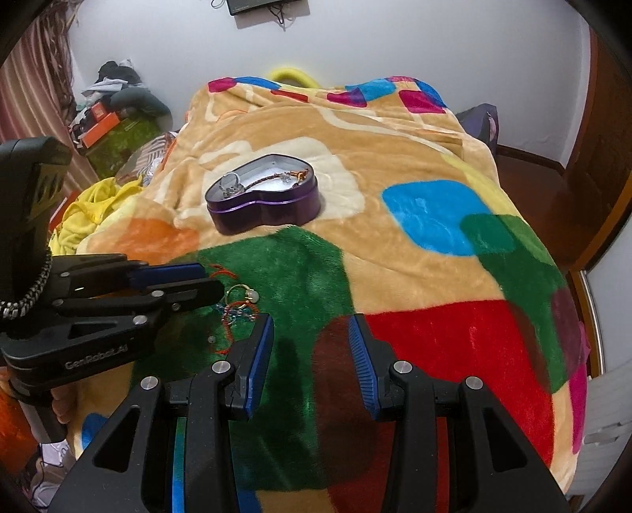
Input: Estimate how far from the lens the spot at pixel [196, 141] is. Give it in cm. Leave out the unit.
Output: 50.0
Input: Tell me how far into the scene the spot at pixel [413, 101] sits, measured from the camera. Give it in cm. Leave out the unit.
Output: 50.3
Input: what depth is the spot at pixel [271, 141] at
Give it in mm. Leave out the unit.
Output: 301
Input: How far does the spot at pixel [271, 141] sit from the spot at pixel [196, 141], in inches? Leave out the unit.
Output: 12.8
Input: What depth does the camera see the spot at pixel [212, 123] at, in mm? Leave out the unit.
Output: 517
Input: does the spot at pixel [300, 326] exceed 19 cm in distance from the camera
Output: No.
